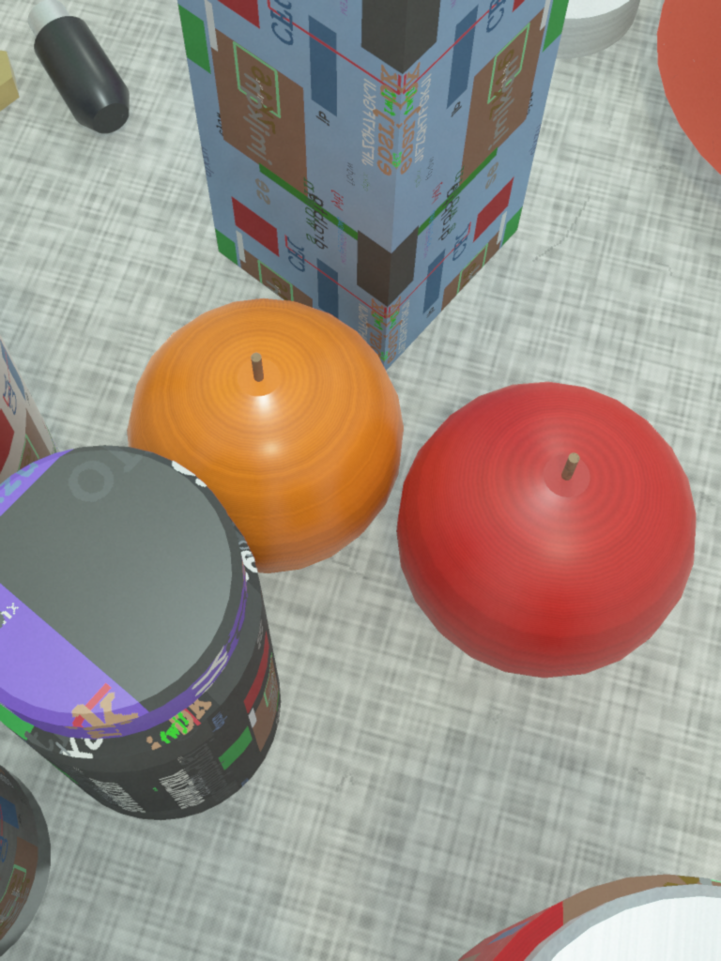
The distance between the camera and the plug at [79, 68] comes out to 399 millimeters.
The real-world distance between point [248, 70] and the plug at [79, 68] is approximately 124 millimeters.
The distance from the camera to point [317, 720] is 338 millimeters.
The distance from the camera to the jar at [133, 632] is 231 millimeters.
